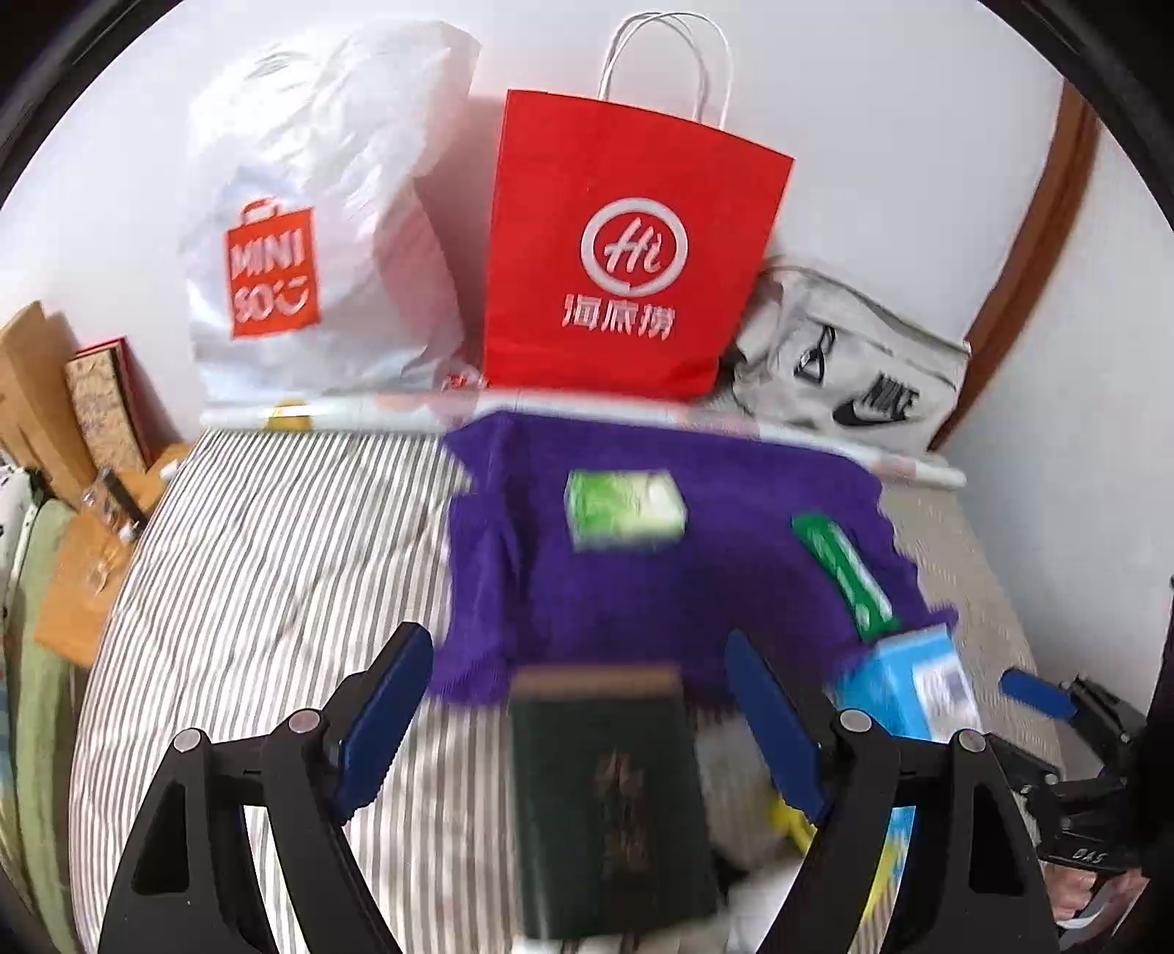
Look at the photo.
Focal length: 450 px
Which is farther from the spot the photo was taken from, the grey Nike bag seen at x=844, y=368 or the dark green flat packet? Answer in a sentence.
My answer is the grey Nike bag.
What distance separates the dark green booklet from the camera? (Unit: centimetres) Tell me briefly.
Roughly 15.0 centimeters.
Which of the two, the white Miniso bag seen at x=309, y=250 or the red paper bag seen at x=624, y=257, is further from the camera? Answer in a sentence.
I'd go with the red paper bag.
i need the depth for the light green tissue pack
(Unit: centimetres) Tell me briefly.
29.6 centimeters, roughly.
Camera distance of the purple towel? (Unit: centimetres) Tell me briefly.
Somewhere near 30.6 centimeters.
